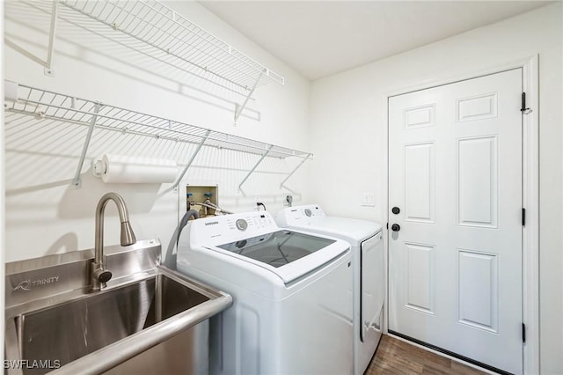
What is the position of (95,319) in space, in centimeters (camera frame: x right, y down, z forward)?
(-81, 58, 104)

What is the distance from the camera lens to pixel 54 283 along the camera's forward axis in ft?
3.26

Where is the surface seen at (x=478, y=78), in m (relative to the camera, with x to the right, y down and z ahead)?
(1.53, -0.84, 1.84)

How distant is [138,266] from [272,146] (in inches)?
42.9

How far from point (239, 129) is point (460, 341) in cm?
244

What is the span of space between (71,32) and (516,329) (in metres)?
3.22

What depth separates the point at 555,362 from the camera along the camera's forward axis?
5.16 feet

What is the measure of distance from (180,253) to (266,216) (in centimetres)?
64

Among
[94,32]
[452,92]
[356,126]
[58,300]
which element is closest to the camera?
[58,300]

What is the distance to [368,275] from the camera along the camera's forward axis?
1.69 m

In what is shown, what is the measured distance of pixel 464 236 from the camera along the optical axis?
1902mm

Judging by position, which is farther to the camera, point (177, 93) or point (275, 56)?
point (275, 56)

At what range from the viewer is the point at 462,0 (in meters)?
1.56

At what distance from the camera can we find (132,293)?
3.81ft

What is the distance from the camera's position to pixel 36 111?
987 millimetres

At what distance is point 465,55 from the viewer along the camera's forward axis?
189 centimetres

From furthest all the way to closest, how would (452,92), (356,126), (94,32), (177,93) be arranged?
1. (356,126)
2. (452,92)
3. (177,93)
4. (94,32)

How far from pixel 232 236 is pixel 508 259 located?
1.99 meters

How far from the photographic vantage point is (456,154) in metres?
1.93

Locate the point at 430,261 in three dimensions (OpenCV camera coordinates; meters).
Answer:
(1.27, 0.64, 2.04)

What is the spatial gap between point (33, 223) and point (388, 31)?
97.4 inches

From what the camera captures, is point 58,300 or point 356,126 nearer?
point 58,300
